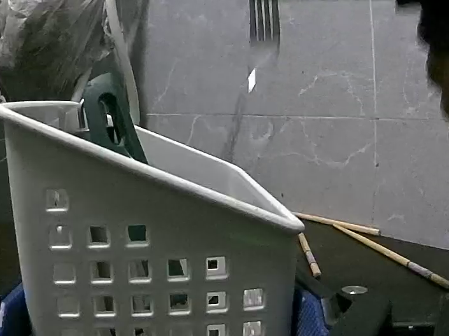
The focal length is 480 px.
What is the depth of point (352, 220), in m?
0.58
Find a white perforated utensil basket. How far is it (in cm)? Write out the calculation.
Pixel: (160, 273)
Opposite edges: (18, 251), (298, 245)
Size in pixels = √((298 - 18)² + (251 - 245)²) = 280 px
Real size ≈ 6.9 cm
Depth = focal length × real size / size in pixels = 480 × 6.9 / 280 = 11.8 cm
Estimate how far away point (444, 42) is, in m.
0.21
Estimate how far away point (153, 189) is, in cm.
10.9
